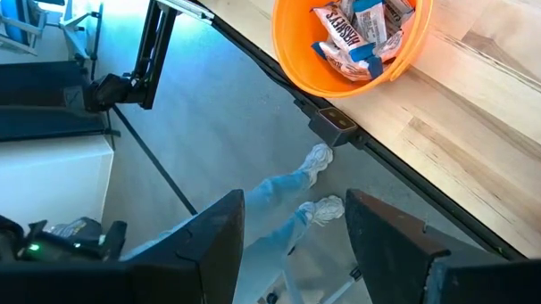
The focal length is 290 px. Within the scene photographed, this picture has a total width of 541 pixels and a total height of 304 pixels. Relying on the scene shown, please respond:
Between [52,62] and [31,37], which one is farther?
[52,62]

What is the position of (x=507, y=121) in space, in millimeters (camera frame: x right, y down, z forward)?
(239, -31, 288)

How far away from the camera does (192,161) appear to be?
2.115m

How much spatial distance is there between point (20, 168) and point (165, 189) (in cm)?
124.8

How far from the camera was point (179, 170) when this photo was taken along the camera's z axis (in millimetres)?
2249

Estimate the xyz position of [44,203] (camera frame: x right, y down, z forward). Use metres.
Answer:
(-2.173, 0.497, 2.767)

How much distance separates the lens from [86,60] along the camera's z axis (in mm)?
3004

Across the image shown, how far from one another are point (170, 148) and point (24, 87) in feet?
5.254

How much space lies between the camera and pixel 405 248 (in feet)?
0.219

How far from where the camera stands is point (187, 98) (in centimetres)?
204.4

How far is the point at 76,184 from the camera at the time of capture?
2.899m

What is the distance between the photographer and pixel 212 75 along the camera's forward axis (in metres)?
1.832

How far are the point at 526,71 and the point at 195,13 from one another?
491 mm

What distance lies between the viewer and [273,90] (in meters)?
1.545

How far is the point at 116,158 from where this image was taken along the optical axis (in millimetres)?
2972

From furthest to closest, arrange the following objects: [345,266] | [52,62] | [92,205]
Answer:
[92,205], [52,62], [345,266]

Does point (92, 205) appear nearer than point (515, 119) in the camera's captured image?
No

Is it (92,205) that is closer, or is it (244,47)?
(244,47)

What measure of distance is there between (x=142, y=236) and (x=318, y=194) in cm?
214.5

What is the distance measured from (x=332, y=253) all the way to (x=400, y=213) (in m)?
1.509

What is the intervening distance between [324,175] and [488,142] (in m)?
1.123

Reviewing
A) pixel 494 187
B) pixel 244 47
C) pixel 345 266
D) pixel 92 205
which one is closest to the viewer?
pixel 494 187

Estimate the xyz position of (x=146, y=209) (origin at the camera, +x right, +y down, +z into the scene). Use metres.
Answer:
(-1.154, 0.533, 2.705)
